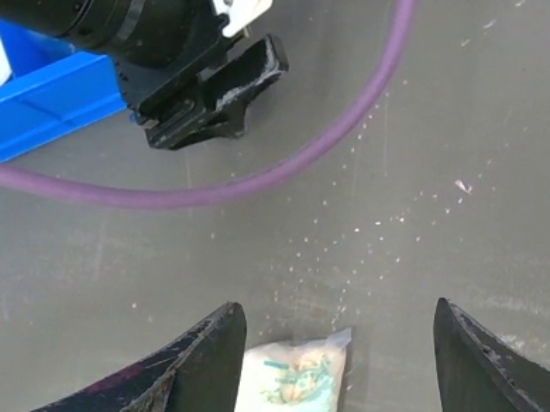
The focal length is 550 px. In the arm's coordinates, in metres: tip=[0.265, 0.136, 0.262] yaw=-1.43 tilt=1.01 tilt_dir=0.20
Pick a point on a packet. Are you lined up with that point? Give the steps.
Packet: pixel (284, 404)
Going straight down, the gripper lands at: (376, 313)
Offset right in the picture ≈ -0.059 m
Offset up in the picture ≈ -0.059 m
Picture right, in the arm's axes = (cos(yaw), sin(yaw)) = (cos(-1.43), sin(-1.43)) = (0.140, -0.990)
Picture up, in the arm's axes = (-sin(yaw), cos(yaw)) = (0.990, 0.140)
Move = offset right * picture right + offset up * picture up = -0.059 * (0.140, -0.990) + (-0.059) * (0.990, 0.140) = (-0.067, 0.050) m
Goal = tip + move = (0.265, 0.136) + (-0.067, 0.050) = (0.198, 0.186) m
Length of the move = sqrt((-0.067)^2 + 0.050^2) = 0.084 m
Lined up (within 0.02 m)? 0.084 >= 0.02, so no
